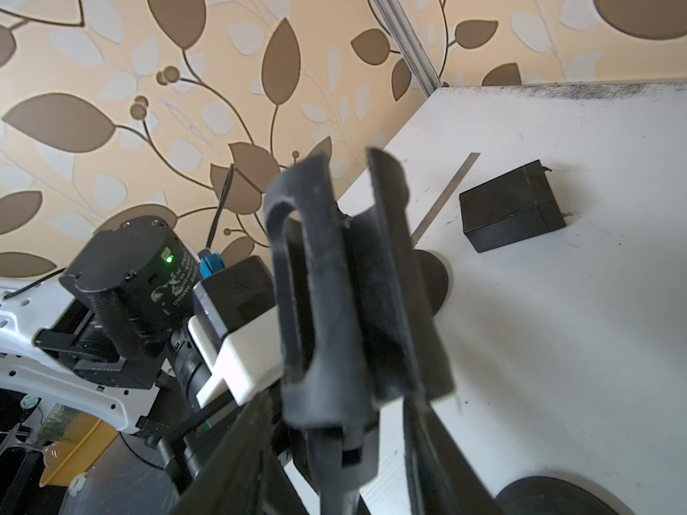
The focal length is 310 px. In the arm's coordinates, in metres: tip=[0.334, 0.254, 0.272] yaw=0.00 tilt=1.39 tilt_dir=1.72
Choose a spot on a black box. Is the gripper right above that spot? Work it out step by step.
Black box: at (510, 209)
Spot straight below the gripper: below the image
Error right in the image: about 0.091 m
Error up in the image: about 0.253 m
Image right, in the arm's axes = (cos(yaw), sin(yaw)) = (cos(0.00), sin(0.00)) = (1.000, 0.000)
Image up, in the arm's axes = (-sin(yaw), cos(yaw)) = (0.000, 1.000)
Move = error right * image right + error up * image up = 0.091 * (1.000, 0.000) + 0.253 * (0.000, 1.000) = (0.091, 0.253) m
Target = tip + move = (0.334, 0.254) + (0.091, 0.253) = (0.425, 0.507) m
Length of the move = sqrt(0.091^2 + 0.253^2) = 0.269 m
Lined up (within 0.02 m)? 0.269 >= 0.02, so no
